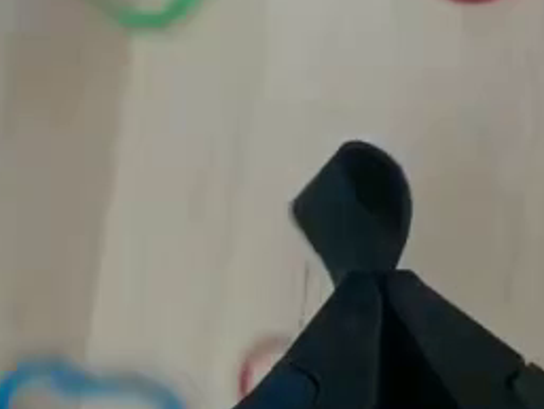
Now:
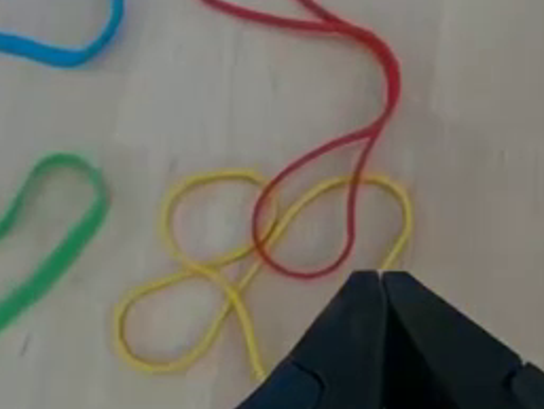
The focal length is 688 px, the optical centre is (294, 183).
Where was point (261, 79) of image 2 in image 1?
out of view
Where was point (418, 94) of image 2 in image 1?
out of view
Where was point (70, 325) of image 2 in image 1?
out of view
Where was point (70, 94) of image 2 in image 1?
out of view
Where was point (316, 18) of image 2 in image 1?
out of view
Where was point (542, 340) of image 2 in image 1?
out of view
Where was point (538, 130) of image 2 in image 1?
out of view
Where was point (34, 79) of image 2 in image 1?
out of view
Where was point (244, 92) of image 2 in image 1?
out of view
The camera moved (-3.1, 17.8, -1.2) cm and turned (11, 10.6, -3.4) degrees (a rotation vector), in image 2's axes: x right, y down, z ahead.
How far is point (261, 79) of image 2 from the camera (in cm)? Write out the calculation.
Match in image 1: out of view, so can't triangulate
Depth by eye: about 21.2 cm
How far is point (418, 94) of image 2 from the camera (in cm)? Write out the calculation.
Match in image 1: out of view, so can't triangulate
Depth by eye: about 21.2 cm
